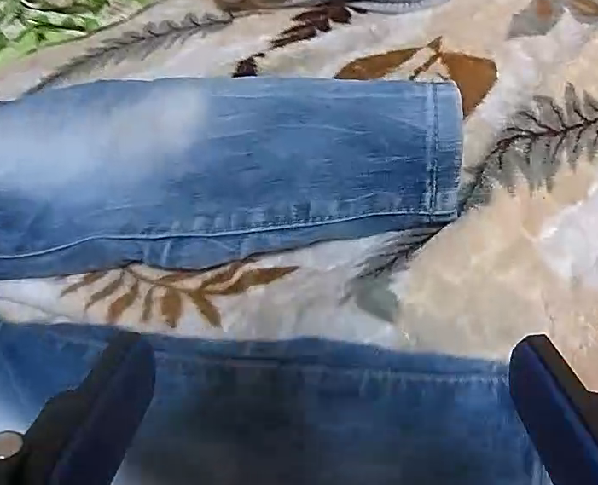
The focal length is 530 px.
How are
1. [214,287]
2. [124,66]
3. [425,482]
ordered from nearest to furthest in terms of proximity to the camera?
[425,482], [214,287], [124,66]

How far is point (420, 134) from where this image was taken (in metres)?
0.246

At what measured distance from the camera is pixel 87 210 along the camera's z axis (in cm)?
29.2

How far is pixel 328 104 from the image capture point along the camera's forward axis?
265 millimetres

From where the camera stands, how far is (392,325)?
210mm

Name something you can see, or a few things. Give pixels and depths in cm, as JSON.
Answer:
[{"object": "jeans", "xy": [165, 172], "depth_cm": 28.7}]

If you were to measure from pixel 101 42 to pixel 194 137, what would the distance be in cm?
26.1

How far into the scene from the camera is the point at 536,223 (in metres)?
0.258

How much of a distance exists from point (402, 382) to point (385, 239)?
0.285ft

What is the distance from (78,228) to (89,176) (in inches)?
1.25

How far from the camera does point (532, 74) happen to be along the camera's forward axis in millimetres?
327

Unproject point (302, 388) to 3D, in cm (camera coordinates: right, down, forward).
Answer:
(0.1, 5.7, 20.1)

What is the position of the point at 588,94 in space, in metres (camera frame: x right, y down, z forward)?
(0.192, -0.096, 0.301)

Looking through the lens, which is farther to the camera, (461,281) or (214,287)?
(214,287)

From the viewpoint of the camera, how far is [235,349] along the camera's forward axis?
217mm

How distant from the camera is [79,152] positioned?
298mm

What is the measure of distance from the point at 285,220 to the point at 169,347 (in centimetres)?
8.6

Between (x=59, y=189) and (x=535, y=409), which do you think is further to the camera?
(x=59, y=189)
